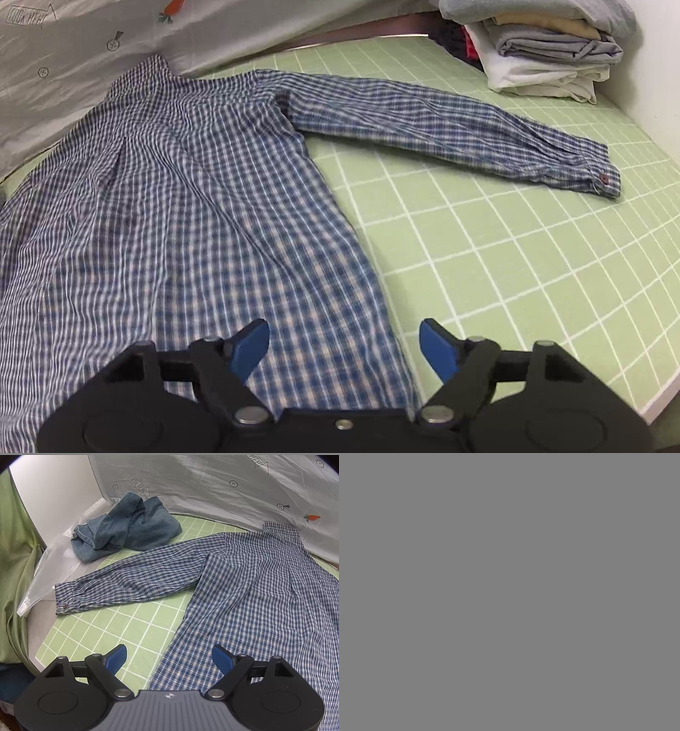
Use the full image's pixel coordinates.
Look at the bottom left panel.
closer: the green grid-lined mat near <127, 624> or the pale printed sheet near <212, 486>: The green grid-lined mat
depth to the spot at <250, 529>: 48.2cm
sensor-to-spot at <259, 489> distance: 35.7cm
